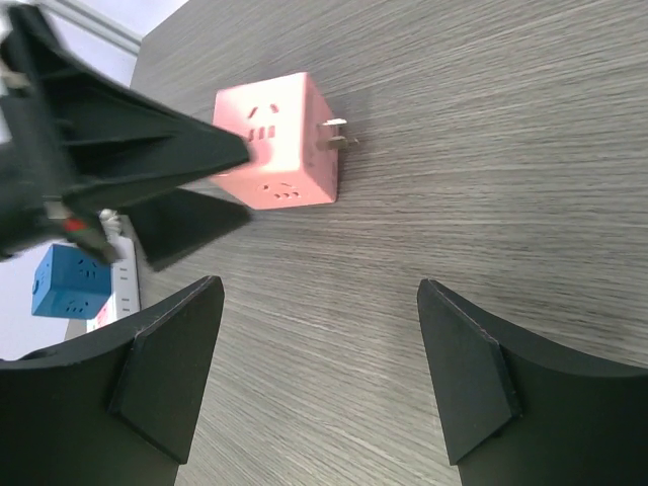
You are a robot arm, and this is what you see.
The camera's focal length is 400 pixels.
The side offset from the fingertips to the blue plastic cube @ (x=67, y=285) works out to 25.8 cm to the left.
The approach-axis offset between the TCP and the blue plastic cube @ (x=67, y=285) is 13.8 cm.
